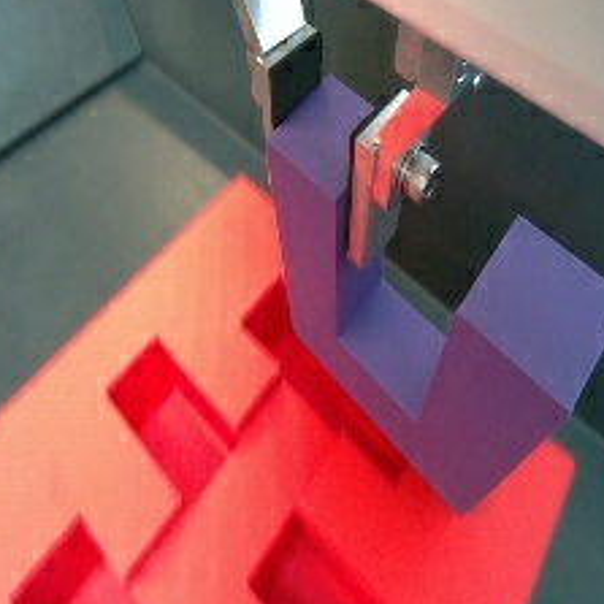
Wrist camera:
Question: Camera-to-pixel column 437, row 253 range, in millimeters? Digits only.
Answer: 295

Question: Depth to pixel column 96, row 467, please. (Unit: millimeters) Digits only.
Answer: 202

Question: Depth check: is pixel column 350, row 450 in front of pixel column 342, row 158 from the camera's point of view?
Answer: no

Question: Tell me which of pixel column 418, row 231 and pixel column 556, row 166 sits nearer to the lens.
Answer: pixel column 556, row 166

Question: Tell me the distance between the camera and pixel column 442, row 82. (Unit: millimeters) Digits only.
Answer: 98

Question: Kindly provide the distance between pixel column 442, row 82 and pixel column 96, row 467. (Unit: millimeters) Digits only.
Answer: 194

